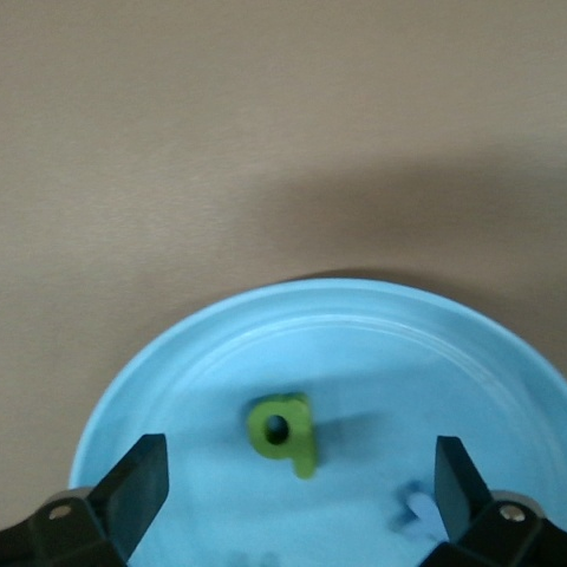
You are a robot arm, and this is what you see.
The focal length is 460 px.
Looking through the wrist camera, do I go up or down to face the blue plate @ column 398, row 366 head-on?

Up.

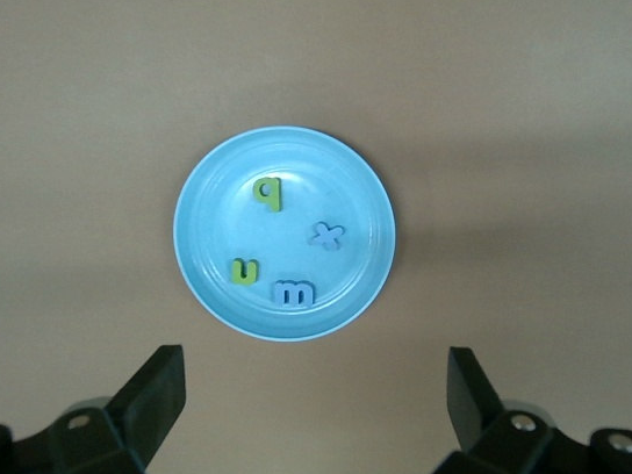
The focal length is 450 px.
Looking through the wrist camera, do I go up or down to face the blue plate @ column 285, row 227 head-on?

Up.

